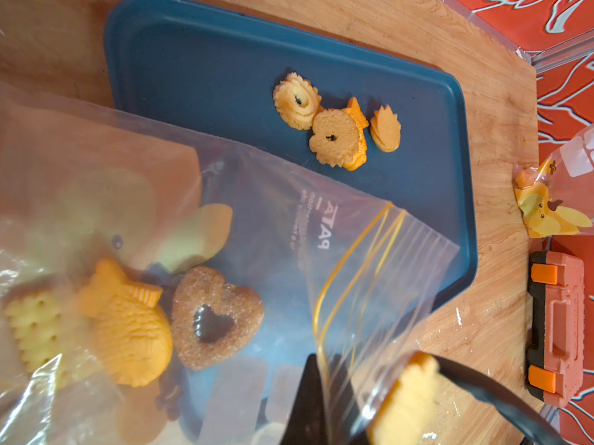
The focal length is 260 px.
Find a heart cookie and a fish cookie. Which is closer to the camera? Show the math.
Heart cookie: at (216, 318), depth ≈ 15.5 cm
Fish cookie: at (128, 318), depth ≈ 12.8 cm
Compare the depths: 12.8 < 15.5
Closer to the camera: fish cookie
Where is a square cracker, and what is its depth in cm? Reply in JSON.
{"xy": [36, 329], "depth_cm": 11.5}
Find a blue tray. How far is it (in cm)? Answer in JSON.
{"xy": [203, 79], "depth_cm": 16.9}
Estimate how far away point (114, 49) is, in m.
0.14
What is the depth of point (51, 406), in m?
0.12
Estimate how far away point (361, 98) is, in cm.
25.3
